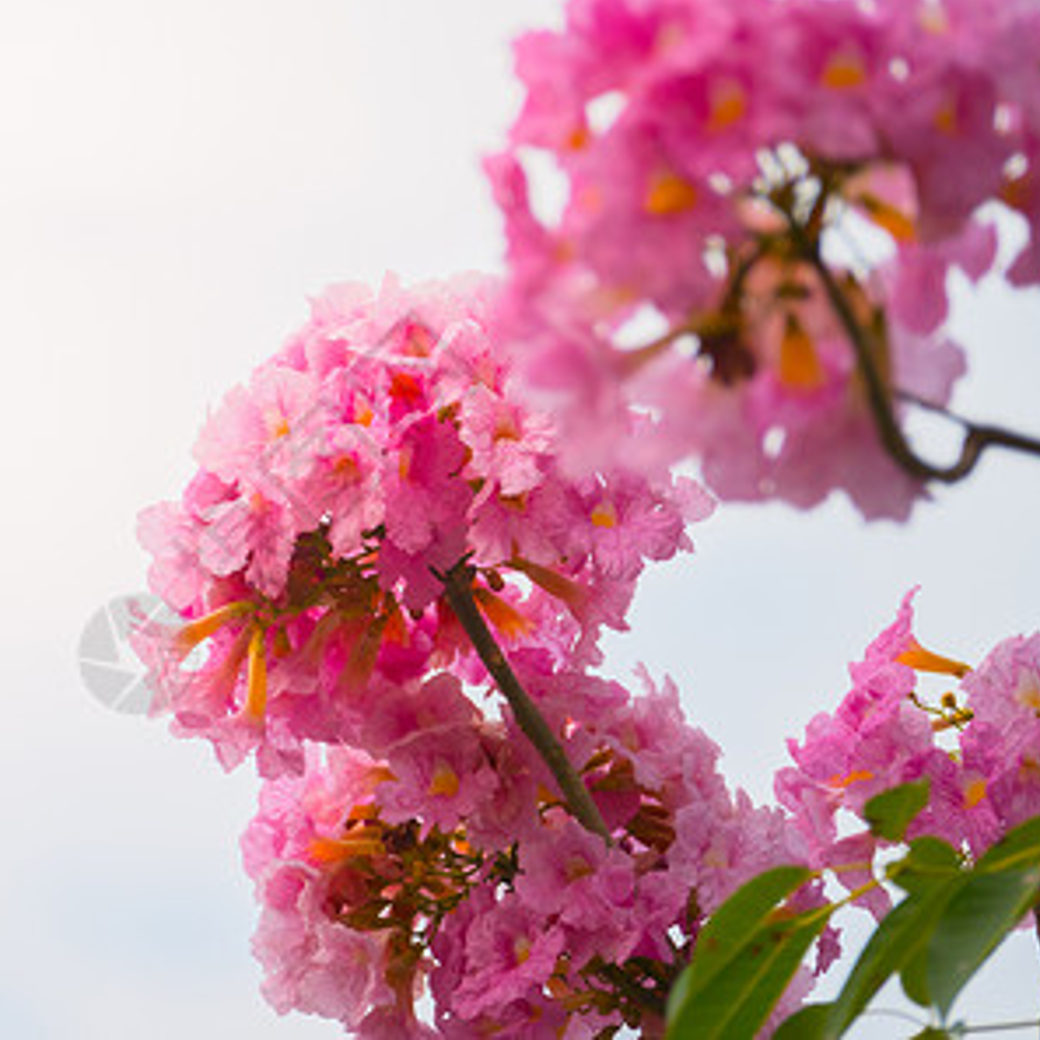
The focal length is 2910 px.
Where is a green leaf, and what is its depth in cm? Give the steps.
Pixel: (978, 926)
Edge pixels: (933, 996), (1038, 863)
Size in pixels = sqrt((1038 - 933)**2 + (996 - 863)**2) = 169 px
True size ~ 5.9 cm
Distance from the camera = focal length * true size / size in pixels = 2910 * 5.9 / 169 = 101.6 cm
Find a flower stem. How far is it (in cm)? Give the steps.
Pixel: (520, 702)
Edge pixels: (446, 576), (604, 838)
Size in pixels = sqrt((604 - 446)**2 + (838 - 576)**2) = 306 px
True size ~ 13.1 cm
Distance from the camera = focal length * true size / size in pixels = 2910 * 13.1 / 306 = 124.6 cm
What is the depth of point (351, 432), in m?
1.208
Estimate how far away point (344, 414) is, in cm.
123.5
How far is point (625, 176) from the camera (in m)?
0.896
